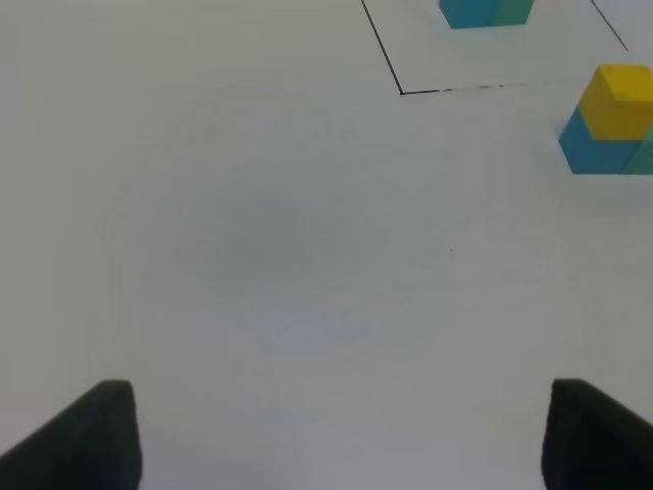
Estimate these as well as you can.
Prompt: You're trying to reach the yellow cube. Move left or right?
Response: I'm going with right.

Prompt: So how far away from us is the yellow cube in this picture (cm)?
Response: It's roughly 44.5 centimeters from the lens.

